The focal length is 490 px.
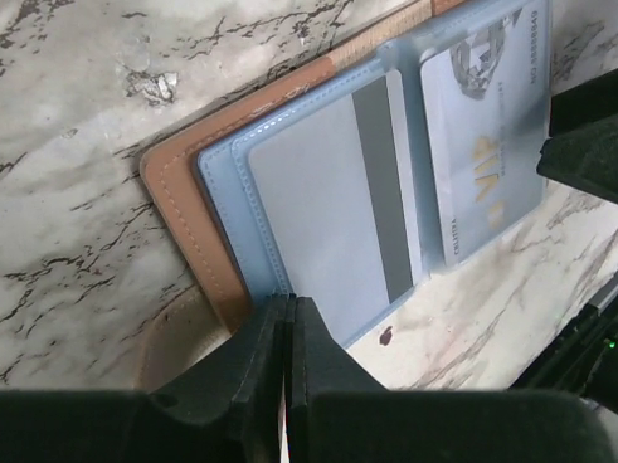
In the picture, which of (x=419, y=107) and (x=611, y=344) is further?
(x=611, y=344)

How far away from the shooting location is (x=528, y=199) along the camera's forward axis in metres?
0.205

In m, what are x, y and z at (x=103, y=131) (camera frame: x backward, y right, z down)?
(-0.109, -0.045, -0.022)

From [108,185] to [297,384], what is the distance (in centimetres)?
6.6

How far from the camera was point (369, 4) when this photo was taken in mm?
140

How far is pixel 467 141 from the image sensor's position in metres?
0.168

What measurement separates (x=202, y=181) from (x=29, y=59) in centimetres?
4.3

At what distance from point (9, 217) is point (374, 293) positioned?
0.376ft

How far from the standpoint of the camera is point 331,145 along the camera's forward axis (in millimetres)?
138

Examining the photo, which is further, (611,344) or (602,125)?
(611,344)

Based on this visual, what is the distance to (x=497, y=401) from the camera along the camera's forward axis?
33mm

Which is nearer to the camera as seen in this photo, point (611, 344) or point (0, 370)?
point (0, 370)

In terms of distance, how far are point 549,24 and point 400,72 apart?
6.4 cm

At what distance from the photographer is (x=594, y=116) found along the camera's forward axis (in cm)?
20.0

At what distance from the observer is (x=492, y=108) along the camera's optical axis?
0.168 meters

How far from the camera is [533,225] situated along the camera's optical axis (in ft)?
0.835

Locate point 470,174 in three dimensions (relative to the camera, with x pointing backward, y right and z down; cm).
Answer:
(-17.7, 5.8, -2.0)

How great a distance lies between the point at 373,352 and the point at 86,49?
156mm

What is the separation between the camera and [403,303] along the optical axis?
18.9 centimetres

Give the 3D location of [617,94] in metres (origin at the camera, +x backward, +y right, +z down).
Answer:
(-0.196, 0.123, -0.054)

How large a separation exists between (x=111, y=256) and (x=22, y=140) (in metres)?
0.034

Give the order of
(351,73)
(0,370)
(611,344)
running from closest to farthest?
(0,370)
(351,73)
(611,344)

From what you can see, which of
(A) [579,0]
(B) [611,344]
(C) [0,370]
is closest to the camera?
(C) [0,370]
